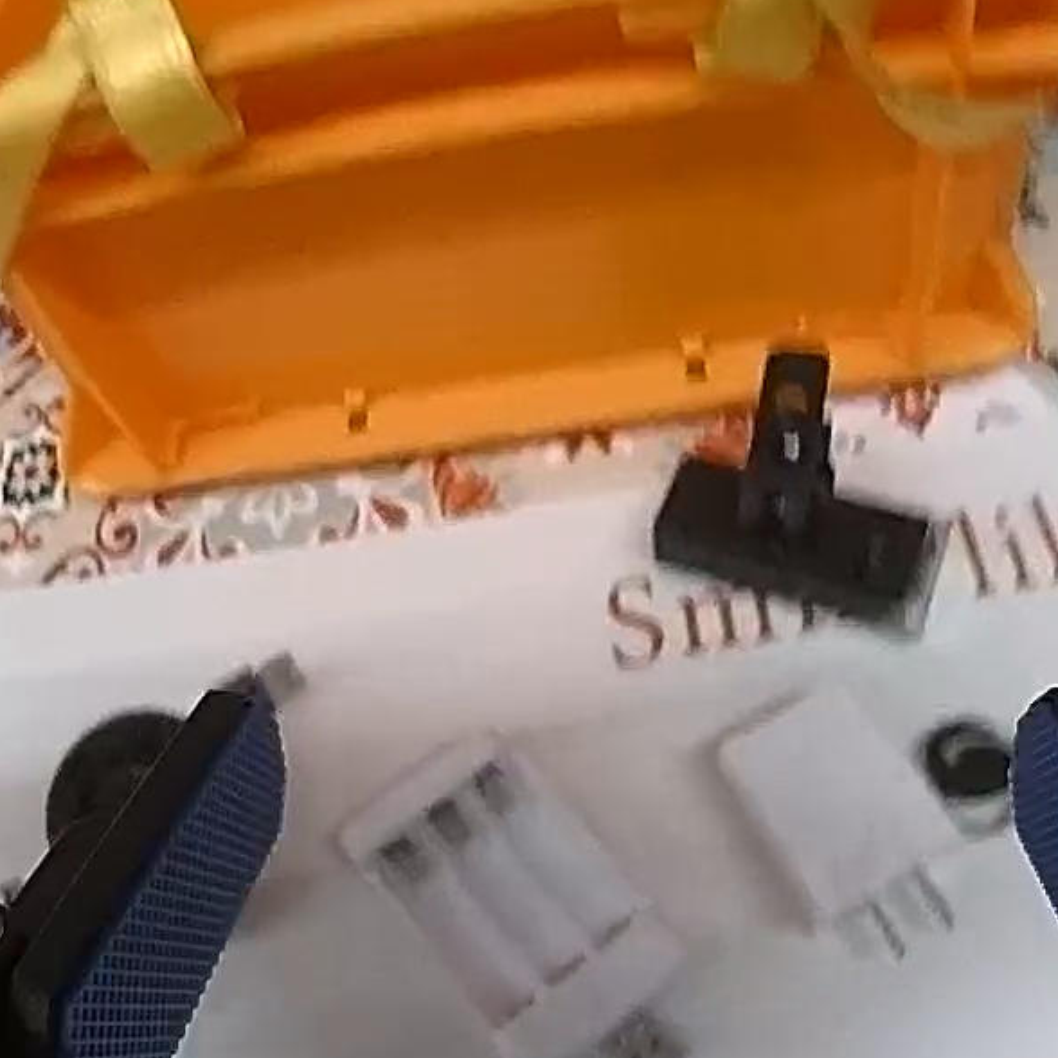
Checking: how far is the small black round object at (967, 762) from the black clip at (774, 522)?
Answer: Around 7.4 cm.
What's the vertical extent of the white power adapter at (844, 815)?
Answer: Around 2.3 cm.
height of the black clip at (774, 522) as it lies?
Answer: Around 4.8 cm.
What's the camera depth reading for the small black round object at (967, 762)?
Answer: Around 24.3 cm.
